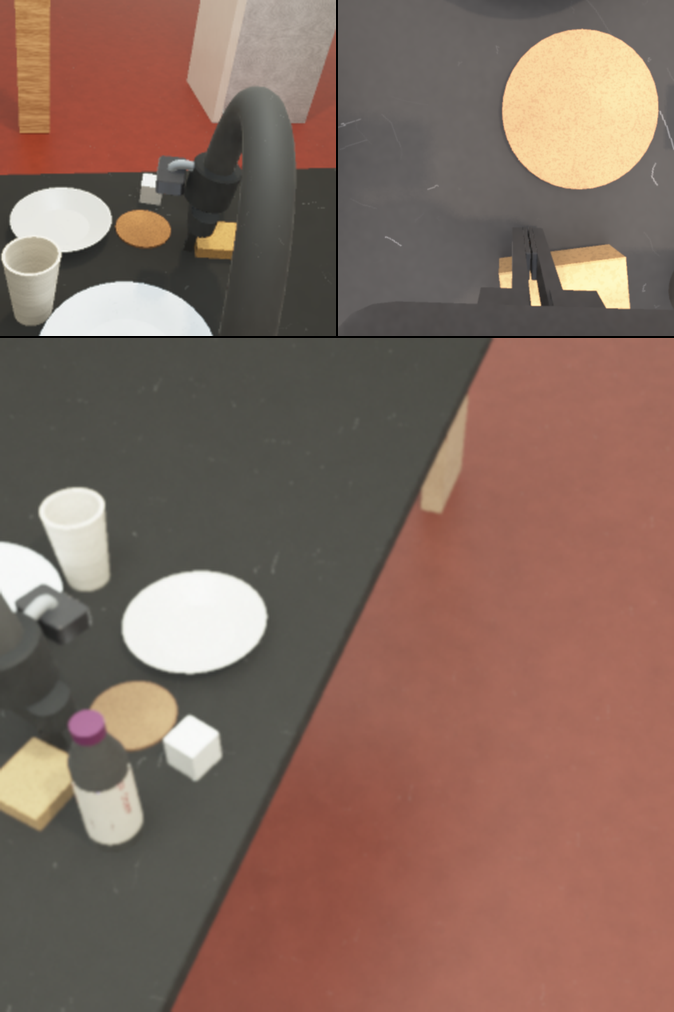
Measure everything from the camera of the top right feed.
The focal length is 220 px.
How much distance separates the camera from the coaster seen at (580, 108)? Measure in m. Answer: 0.131
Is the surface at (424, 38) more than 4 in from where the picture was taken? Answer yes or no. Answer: Yes.
